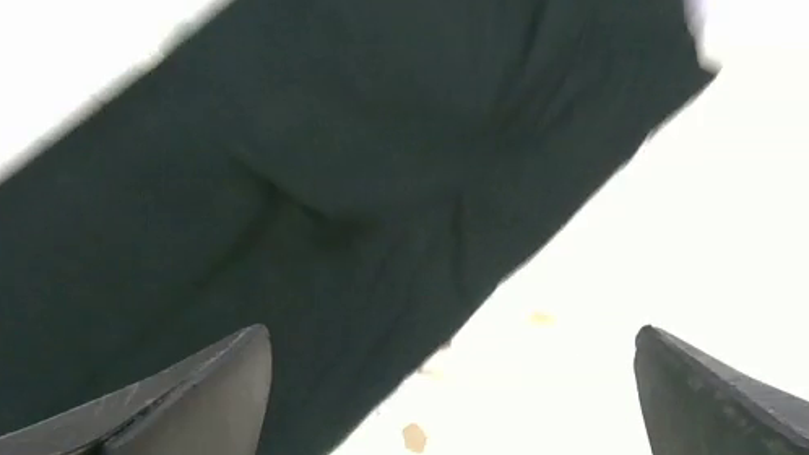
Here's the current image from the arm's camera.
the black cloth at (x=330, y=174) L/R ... Left.
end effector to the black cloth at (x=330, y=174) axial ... 0.210 m.
